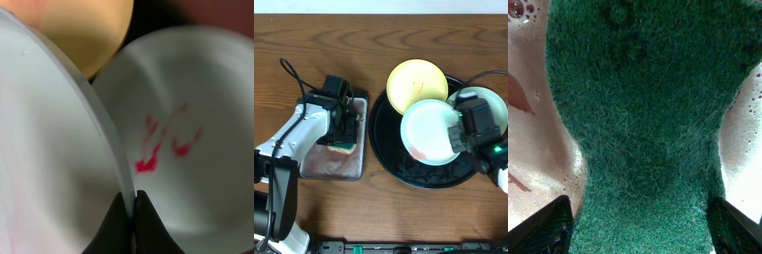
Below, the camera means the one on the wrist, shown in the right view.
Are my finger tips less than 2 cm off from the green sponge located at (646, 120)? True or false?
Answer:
False.
